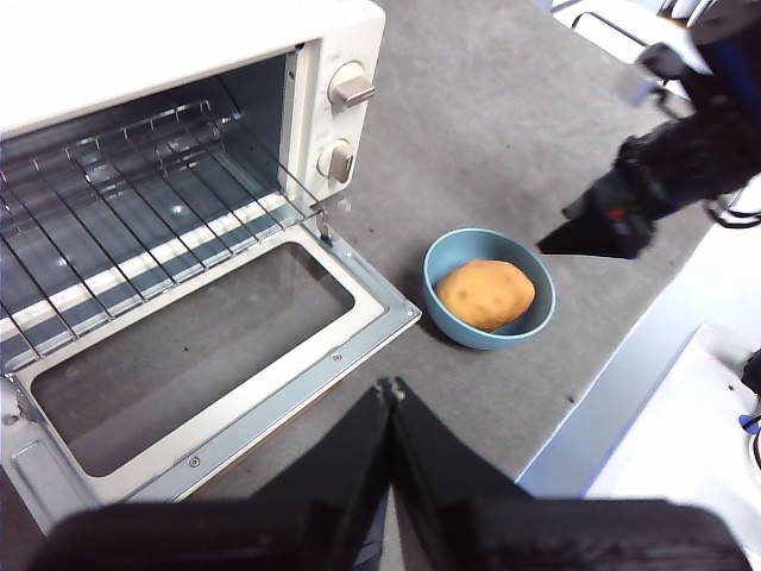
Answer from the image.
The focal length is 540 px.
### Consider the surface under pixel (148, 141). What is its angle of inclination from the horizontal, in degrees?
28°

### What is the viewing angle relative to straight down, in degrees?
38°

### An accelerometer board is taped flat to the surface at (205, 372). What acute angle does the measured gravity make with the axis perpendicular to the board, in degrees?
1°

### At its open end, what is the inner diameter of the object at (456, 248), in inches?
4 in

